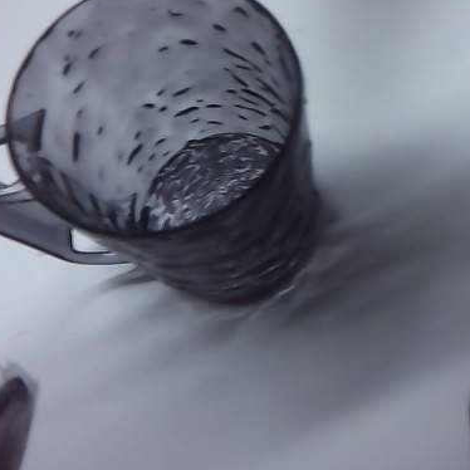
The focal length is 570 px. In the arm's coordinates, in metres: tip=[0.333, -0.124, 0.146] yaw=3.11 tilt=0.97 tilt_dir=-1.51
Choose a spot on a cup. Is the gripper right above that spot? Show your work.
Cup: pixel (163, 132)
Where the gripper would land: (314, 430)
Error right in the image ~ -0.057 m
Error up in the image ~ 0.105 m
Image right, in the arm's axes = (cos(yaw), sin(yaw)) = (cos(3.11), sin(3.11)) = (-1.000, 0.032)
Image up, in the arm's axes = (-sin(yaw), cos(yaw)) = (-0.032, -1.000)
Move = error right * image right + error up * image up = -0.057 * (-1.000, 0.032) + 0.105 * (-0.032, -1.000) = (0.054, -0.107) m
New position = tip + move = (0.333, -0.124) + (0.054, -0.107) = (0.387, -0.231) m
Length of the move = sqrt(0.054**2 + (-0.107)**2) = 0.120 m
Lined up (within 0.02 m)? 0.120 >= 0.02, so no
